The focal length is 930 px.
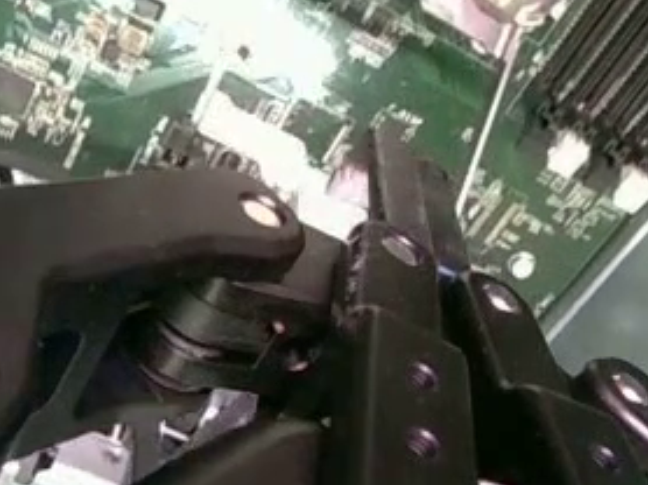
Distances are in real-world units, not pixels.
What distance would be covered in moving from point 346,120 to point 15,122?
0.090 metres

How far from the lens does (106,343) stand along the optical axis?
0.101 m

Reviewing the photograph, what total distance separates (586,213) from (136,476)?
0.140 metres

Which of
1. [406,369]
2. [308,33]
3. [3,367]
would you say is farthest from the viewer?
[308,33]

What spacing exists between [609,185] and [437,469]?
0.552ft

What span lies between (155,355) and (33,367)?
3.4 cm

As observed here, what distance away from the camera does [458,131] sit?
0.807 feet

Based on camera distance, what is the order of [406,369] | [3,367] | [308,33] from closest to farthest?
[3,367]
[406,369]
[308,33]

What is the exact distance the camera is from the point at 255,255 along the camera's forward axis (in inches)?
4.29

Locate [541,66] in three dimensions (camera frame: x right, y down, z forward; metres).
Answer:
(0.056, -0.045, 0.235)

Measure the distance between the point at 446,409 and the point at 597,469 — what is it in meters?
0.017

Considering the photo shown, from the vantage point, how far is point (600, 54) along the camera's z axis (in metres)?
0.230

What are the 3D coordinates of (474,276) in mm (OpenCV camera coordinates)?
(22, 5, 132)

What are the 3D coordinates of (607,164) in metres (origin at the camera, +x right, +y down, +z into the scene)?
(0.071, -0.020, 0.231)

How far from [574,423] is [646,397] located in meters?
0.026

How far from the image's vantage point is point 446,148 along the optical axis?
249mm

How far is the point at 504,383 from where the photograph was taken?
10.7 cm

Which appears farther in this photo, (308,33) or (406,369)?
(308,33)

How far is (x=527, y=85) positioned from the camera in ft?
0.780

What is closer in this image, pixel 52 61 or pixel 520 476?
pixel 520 476

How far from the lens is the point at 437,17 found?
22.8 centimetres

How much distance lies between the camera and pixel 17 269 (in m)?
0.083
